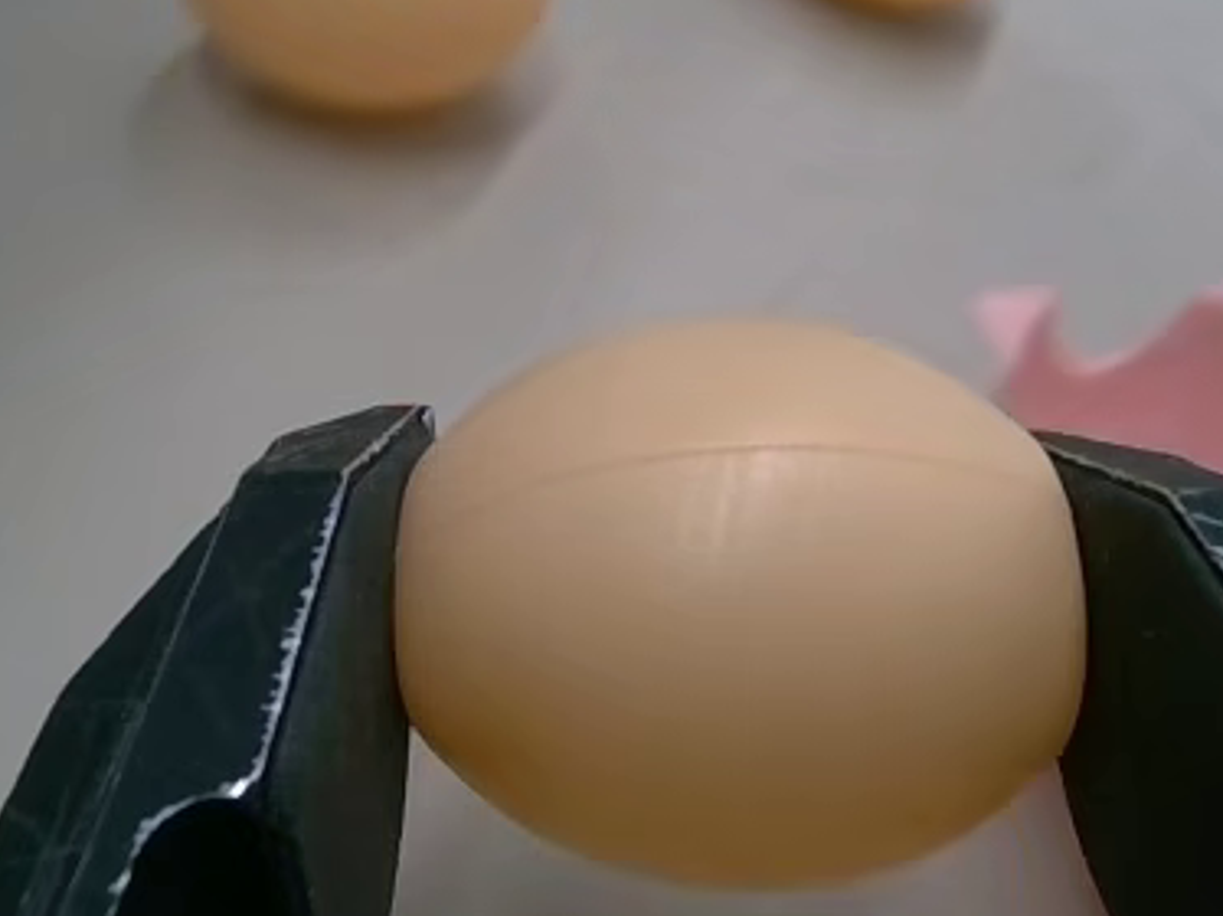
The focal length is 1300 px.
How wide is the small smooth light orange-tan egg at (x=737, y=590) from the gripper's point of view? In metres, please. 0.044 m
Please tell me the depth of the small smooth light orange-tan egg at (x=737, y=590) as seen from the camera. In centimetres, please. 7.5 cm
